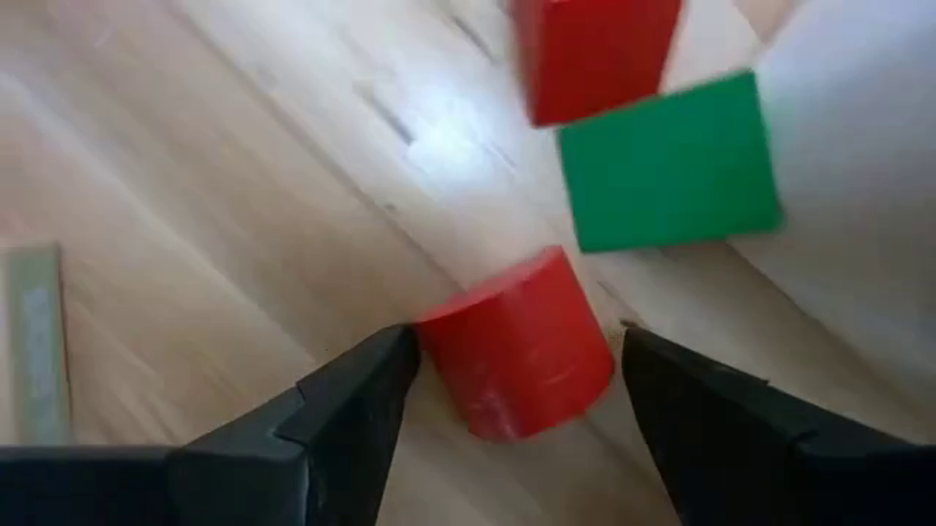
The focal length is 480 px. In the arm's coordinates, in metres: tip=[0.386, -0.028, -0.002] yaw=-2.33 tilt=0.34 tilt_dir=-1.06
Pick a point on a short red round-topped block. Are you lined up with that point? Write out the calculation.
Short red round-topped block: at (515, 363)
Where the gripper would land: (520, 345)
Error right in the picture ≈ -0.004 m
Error up in the picture ≈ 0.000 m
Picture right, in the arm's axes = (cos(yaw), sin(yaw)) = (cos(-2.33), sin(-2.33)) = (-0.688, -0.725)
Picture up, in the arm's axes = (-sin(yaw), cos(yaw)) = (0.725, -0.688)
Move = error right × picture right + error up × picture up = -0.004 × (-0.688, -0.725) + 0.000 × (0.725, -0.688) = (0.003, 0.003) m
Goal = tip + move = (0.386, -0.028) + (0.003, 0.003) = (0.389, -0.025) m
Length of the move = √(0.003² + 0.003²) = 0.004 m
Lined up (within 0.02 m)? 0.004 < 0.02, so yes
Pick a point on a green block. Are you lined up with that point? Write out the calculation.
Green block: at (666, 161)
Where the gripper would land: (520, 345)
Error right in the picture ≈ 0.026 m
Error up in the picture ≈ 0.040 m
Picture right, in the arm's axes = (cos(yaw), sin(yaw)) = (cos(-2.33), sin(-2.33)) = (-0.688, -0.725)
Picture up, in the arm's axes = (-sin(yaw), cos(yaw)) = (0.725, -0.688)
Move = error right × picture right + error up × picture up = 0.026 × (-0.688, -0.725) + 0.040 × (0.725, -0.688) = (0.011, -0.046) m
Goal = tip + move = (0.386, -0.028) + (0.011, -0.046) = (0.397, -0.074) m
Length of the move = √(0.011² + (-0.046)²) = 0.047 m
Lined up (within 0.02 m)? 0.047 ≥ 0.02, so no
